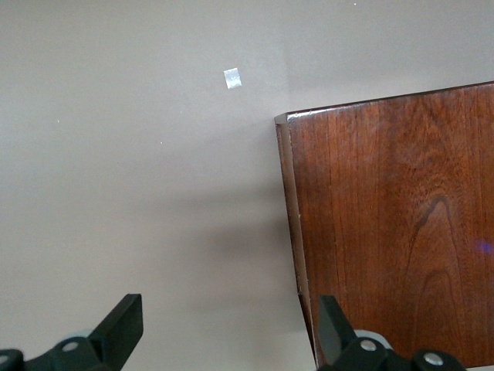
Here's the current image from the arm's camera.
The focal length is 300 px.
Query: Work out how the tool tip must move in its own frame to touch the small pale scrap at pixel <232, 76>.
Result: left: 0.018 m, then up: 0.220 m, then forward: 0.358 m
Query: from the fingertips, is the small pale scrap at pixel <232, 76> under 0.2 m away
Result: no
